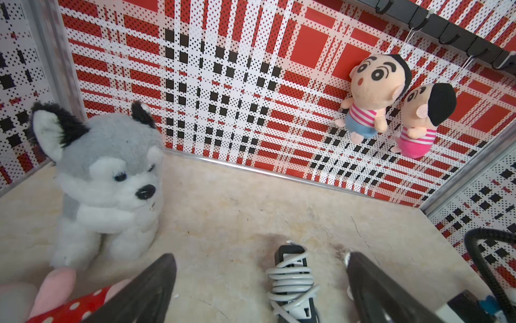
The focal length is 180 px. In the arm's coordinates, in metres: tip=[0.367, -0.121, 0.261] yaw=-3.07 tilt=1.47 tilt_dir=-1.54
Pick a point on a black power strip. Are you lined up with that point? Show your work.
Black power strip: pixel (290, 251)
Going straight down, the gripper lands: below the picture
Gap right in the picture ≈ 0.114 m
Gap up in the picture ≈ 0.133 m
Picture right, in the arm's axes = (cos(yaw), sin(yaw)) = (cos(-3.07), sin(-3.07)) = (-0.997, -0.072)
Picture up, in the arm's axes = (-sin(yaw), cos(yaw)) = (0.072, -0.997)
Move = gap right × picture right + gap up × picture up = 0.114 × (-0.997, -0.072) + 0.133 × (0.072, -0.997) = (-0.104, -0.141) m
Goal = tip + move = (0.367, -0.121) + (-0.104, -0.141) = (0.263, -0.262) m
Distance to move = √((-0.104)² + (-0.141)²) = 0.175 m
Lined up (within 0.02 m)? 0.175 ≥ 0.02, so no
